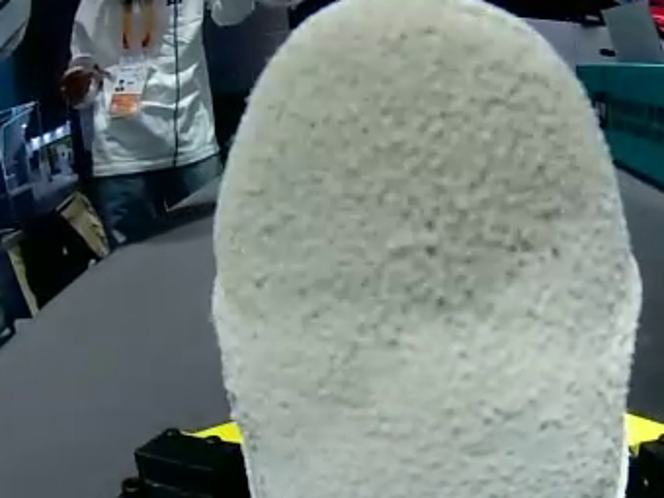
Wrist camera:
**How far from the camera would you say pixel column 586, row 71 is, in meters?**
It's about 0.500m away.

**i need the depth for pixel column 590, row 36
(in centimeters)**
I'd estimate 199.0cm.

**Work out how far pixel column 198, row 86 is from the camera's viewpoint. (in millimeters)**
About 1106mm.

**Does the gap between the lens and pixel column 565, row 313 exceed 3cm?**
yes

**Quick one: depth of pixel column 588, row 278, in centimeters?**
Roughly 4.3cm.

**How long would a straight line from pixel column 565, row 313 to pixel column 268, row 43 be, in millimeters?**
I get 2760mm.

